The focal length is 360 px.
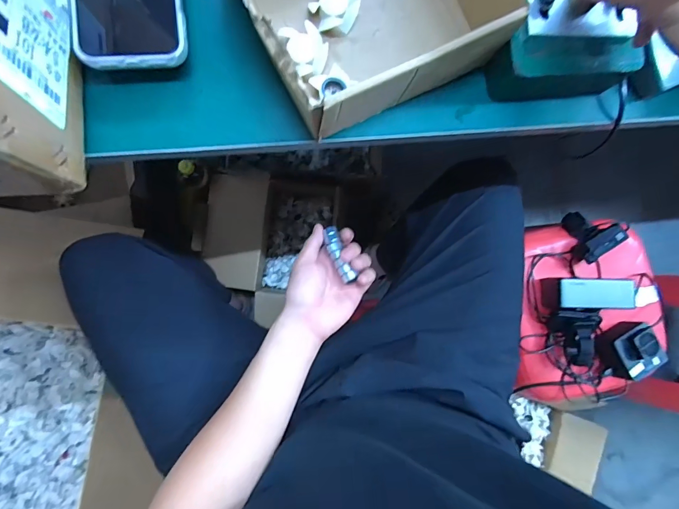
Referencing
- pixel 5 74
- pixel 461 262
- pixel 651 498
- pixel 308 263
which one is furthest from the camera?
pixel 651 498

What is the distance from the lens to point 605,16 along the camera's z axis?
0.32 metres

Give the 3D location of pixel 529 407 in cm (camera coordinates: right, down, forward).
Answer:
(51.7, 41.8, 98.9)

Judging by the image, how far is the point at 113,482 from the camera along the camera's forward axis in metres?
0.61

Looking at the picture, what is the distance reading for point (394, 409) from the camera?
0.38 m

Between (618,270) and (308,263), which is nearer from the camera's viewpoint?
(308,263)

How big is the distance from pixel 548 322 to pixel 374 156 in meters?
0.52

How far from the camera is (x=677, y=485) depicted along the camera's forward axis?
980 millimetres

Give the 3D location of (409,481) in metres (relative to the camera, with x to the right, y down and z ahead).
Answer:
(0.054, 0.174, 0.278)

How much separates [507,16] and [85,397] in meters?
0.86

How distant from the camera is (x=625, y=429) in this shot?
1.10m

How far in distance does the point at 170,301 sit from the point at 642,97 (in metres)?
0.62

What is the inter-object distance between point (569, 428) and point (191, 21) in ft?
4.17

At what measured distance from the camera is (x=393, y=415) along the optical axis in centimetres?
36.9

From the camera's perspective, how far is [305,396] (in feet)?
1.44

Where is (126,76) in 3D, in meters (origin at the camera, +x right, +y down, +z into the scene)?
(-0.185, -0.155, 0.315)

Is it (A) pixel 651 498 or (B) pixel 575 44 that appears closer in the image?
(B) pixel 575 44

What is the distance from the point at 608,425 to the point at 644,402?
138 mm

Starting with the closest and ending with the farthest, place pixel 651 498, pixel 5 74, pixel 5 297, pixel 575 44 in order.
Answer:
1. pixel 5 74
2. pixel 575 44
3. pixel 5 297
4. pixel 651 498

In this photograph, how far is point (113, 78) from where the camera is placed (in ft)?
1.02

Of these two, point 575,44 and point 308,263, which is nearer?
point 575,44

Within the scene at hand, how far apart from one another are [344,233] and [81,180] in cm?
27.3

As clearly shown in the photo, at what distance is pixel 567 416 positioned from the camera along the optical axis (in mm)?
1041
